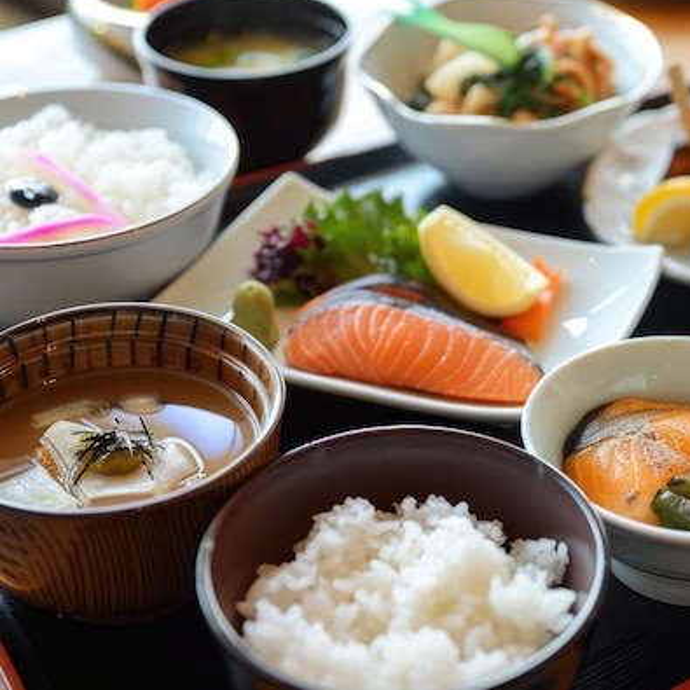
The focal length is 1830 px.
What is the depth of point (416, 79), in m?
0.927
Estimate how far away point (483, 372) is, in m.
0.704
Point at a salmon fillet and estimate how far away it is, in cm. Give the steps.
Location: (407, 346)
Opposite edges: (294, 322), (542, 374)
Apparent size = √((542 - 294)² + (374 - 322)²) = 253 px
Physical size ≈ 9.8 cm
Depth = focal length · physical size / apparent size = 1830 · 9.8 / 253 = 70.9 cm
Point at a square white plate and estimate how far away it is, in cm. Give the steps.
Location: (570, 331)
Opposite edges: (168, 285), (643, 310)
Apparent size = √((643 - 168)² + (310 - 285)²) = 476 px
Physical size ≈ 20.1 cm
Depth = focal length · physical size / apparent size = 1830 · 20.1 / 476 = 77.3 cm
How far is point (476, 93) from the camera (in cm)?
87.3
